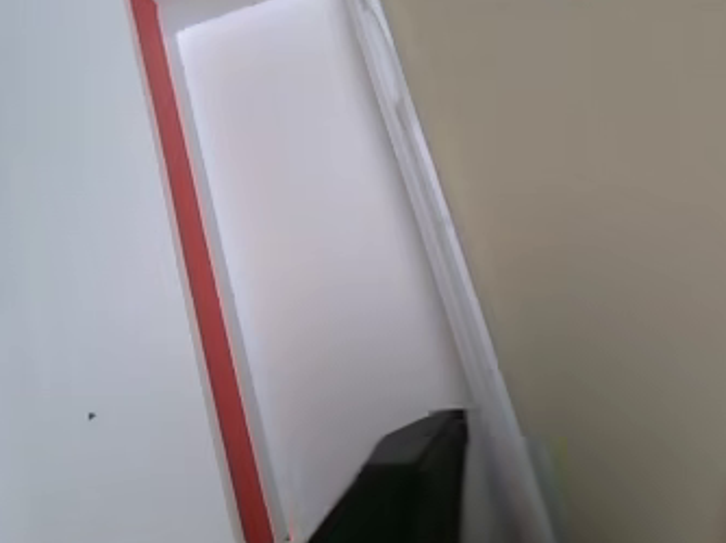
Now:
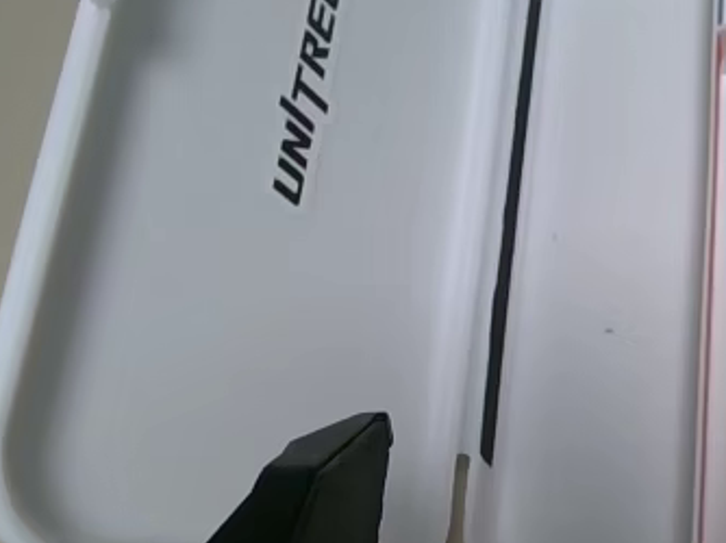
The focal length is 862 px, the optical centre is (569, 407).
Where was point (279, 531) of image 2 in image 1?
on the gripper
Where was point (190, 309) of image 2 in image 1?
out of view
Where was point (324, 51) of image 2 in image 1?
out of view
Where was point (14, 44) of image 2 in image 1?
out of view
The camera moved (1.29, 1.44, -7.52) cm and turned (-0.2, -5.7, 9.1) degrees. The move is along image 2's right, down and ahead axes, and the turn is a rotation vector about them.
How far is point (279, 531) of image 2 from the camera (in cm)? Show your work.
In image 1: it moves with the camera, so can't triangulate
Estimated depth ≈ 9.0 cm
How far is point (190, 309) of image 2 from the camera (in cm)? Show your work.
In image 1: out of view, so can't triangulate
Estimated depth ≈ 13.9 cm
